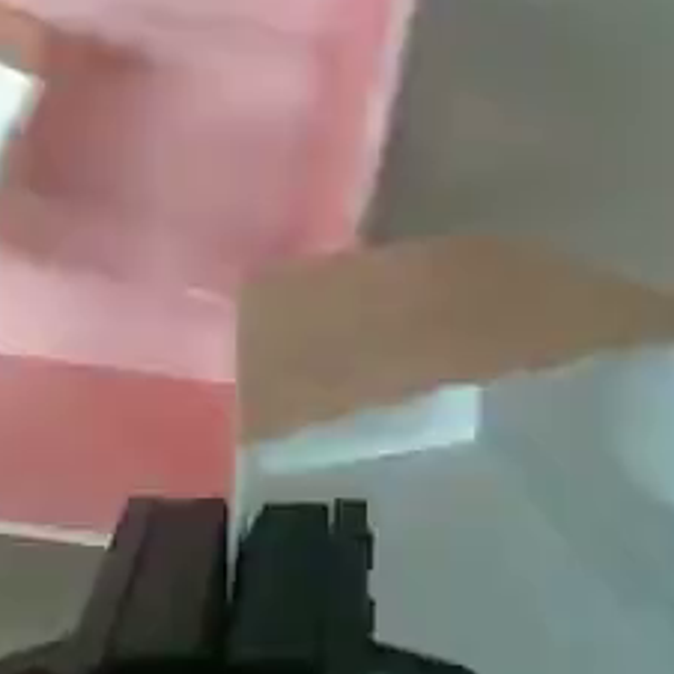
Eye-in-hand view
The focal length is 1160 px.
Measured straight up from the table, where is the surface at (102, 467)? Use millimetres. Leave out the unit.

66

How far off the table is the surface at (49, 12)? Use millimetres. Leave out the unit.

0

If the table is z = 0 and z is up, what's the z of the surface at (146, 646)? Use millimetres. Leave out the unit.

322

